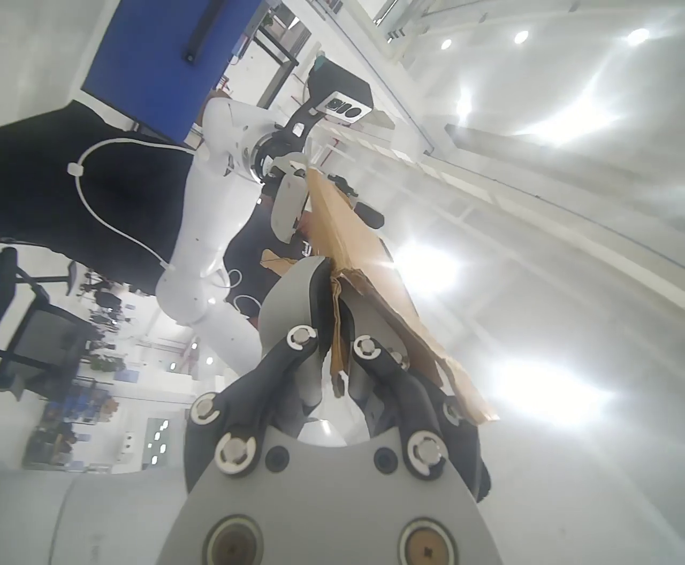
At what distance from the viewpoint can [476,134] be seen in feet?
16.107

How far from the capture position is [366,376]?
83 millimetres

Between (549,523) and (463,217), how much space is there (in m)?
4.902

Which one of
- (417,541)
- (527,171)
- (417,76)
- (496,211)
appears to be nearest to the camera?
(417,541)

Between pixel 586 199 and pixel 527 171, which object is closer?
pixel 586 199

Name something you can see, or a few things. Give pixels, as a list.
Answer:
- carton (369, 257)

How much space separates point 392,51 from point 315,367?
6.739 m

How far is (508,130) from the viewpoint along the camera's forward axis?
171.30 inches

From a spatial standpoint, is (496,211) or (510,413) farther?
(496,211)

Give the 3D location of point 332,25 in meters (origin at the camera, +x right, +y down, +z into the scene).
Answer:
(-0.004, -4.738, 4.438)

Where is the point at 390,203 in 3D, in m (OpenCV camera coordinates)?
(1.550, -2.116, 6.788)

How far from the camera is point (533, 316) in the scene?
4043mm

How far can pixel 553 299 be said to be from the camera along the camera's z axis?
149.91 inches

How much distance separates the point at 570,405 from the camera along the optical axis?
3172mm

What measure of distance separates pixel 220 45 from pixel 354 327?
55.6cm

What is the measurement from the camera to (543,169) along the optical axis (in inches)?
156.85

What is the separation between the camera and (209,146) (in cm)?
34.4

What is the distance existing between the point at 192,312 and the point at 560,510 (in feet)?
13.534
